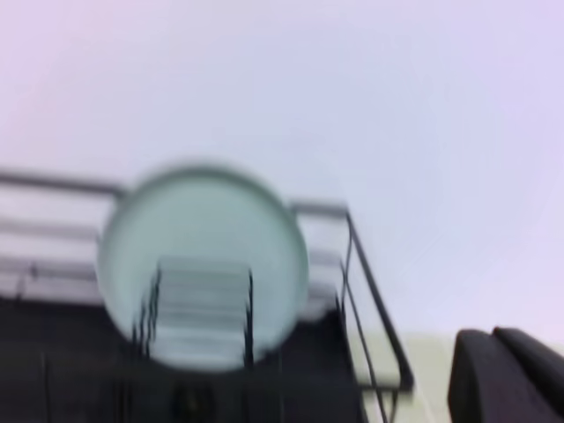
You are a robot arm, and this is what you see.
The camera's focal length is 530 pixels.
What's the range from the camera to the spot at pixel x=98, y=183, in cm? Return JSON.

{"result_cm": 55.1}

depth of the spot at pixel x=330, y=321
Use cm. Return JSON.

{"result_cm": 55.8}

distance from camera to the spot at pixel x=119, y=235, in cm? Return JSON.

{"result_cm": 46.1}

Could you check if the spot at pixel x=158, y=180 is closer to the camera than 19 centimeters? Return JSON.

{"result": false}

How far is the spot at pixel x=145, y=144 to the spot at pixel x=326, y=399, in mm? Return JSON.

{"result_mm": 295}

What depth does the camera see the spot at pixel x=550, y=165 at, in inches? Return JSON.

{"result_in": 20.8}

